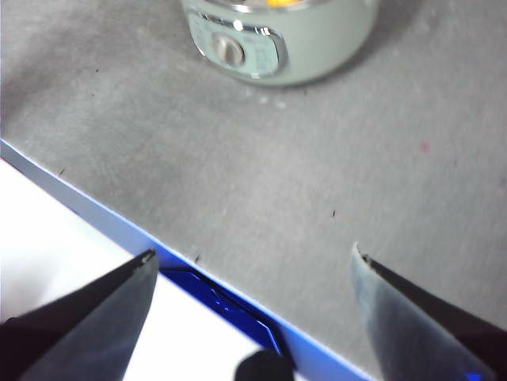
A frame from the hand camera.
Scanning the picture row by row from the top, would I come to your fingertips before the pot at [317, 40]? no
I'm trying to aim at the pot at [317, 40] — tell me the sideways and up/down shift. right by 61 mm; up by 81 mm
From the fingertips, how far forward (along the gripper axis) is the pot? about 293 mm
